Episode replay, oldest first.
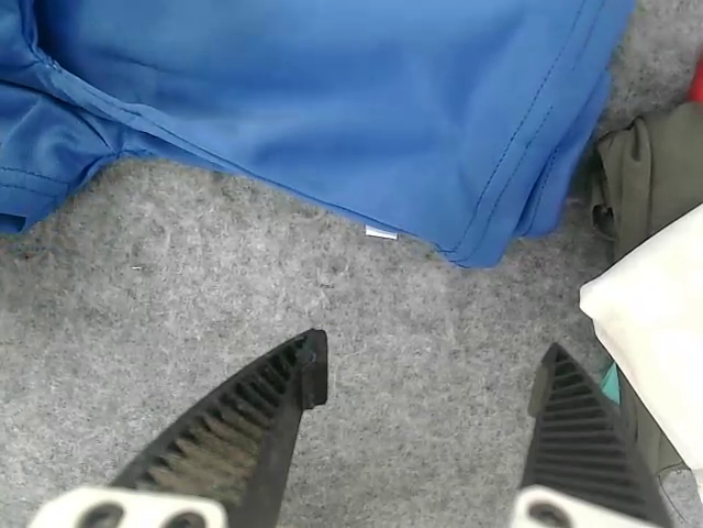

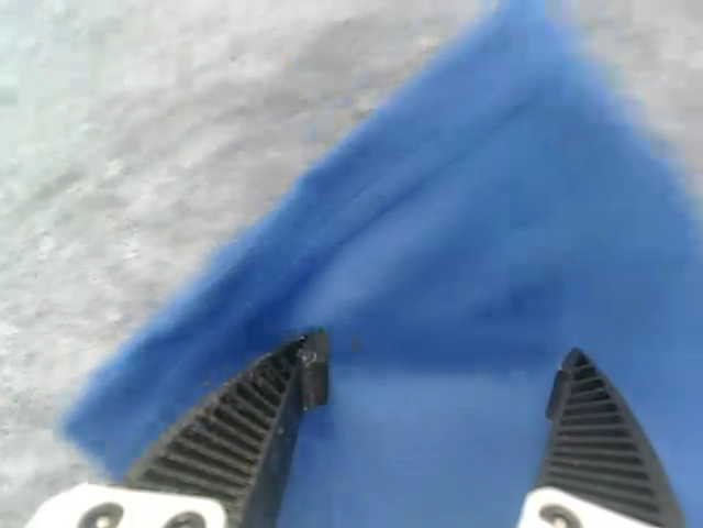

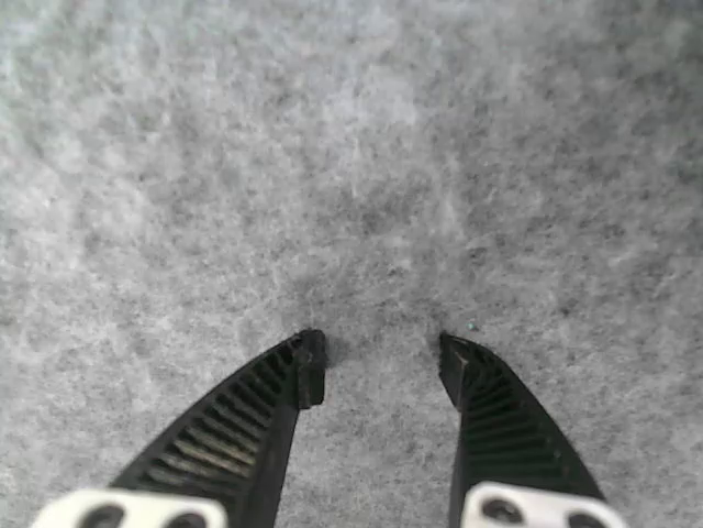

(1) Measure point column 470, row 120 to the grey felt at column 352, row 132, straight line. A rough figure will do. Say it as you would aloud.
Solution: Twenty-three millimetres
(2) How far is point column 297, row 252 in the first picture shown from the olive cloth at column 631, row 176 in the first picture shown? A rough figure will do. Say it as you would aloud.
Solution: One hundred forty-one millimetres
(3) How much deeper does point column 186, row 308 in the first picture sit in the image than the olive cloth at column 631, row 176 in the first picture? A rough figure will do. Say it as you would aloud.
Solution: Thirty-eight millimetres
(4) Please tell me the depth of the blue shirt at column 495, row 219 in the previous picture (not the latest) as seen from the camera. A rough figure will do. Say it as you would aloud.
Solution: One hundred forty millimetres
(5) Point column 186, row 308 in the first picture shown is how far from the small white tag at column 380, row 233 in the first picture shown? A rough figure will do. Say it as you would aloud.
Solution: Ninety-six millimetres
